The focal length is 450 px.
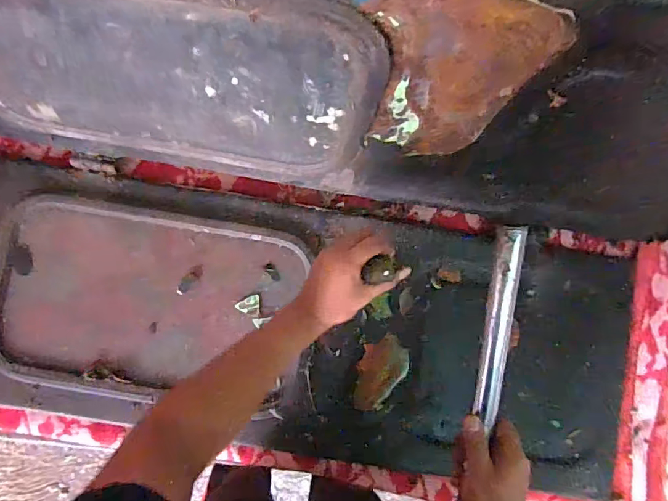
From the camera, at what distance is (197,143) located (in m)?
0.567

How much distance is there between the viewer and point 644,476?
68.8 centimetres

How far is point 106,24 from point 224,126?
0.158 meters

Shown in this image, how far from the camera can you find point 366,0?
14.61 inches

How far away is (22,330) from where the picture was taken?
0.575 m

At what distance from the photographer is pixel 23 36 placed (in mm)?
432

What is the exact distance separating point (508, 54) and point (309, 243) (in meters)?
0.340

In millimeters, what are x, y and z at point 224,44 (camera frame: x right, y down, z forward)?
(-103, -189, 423)

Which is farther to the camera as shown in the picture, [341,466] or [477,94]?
[341,466]

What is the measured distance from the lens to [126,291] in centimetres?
60.8

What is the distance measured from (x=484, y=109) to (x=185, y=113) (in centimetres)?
32.2

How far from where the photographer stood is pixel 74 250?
603 mm

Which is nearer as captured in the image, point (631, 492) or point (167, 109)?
point (167, 109)

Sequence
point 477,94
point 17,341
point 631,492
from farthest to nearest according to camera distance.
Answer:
point 631,492
point 17,341
point 477,94

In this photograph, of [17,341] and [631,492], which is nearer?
[17,341]

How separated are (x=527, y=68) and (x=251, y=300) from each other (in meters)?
0.423

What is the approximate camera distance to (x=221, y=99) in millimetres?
492

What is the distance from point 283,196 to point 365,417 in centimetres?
34.9

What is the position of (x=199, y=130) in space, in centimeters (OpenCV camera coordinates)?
(-16.4, -14.3, 54.1)

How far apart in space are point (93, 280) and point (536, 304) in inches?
25.27

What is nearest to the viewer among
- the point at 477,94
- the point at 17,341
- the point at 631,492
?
the point at 477,94

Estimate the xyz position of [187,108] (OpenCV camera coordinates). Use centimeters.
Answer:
(-16.9, -16.0, 50.9)

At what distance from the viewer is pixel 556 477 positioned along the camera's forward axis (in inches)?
26.67
